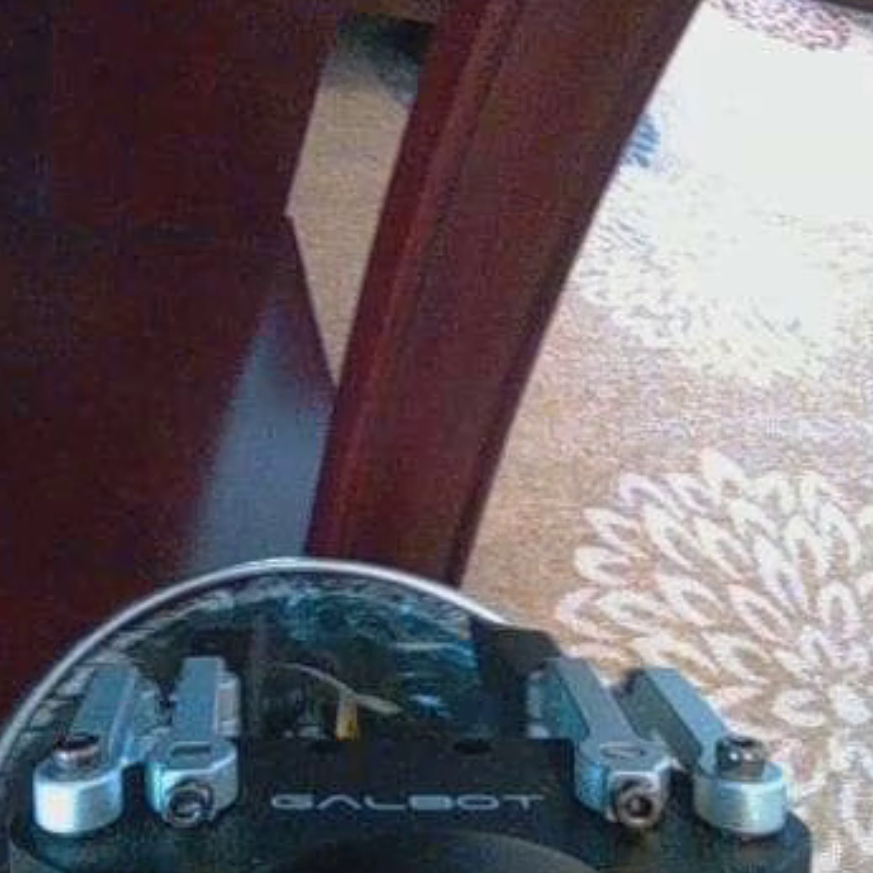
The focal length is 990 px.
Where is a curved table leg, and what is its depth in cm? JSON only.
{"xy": [537, 137], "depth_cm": 31.5}
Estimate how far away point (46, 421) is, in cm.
59.9
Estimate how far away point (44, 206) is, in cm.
69.7
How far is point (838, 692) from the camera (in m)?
0.70
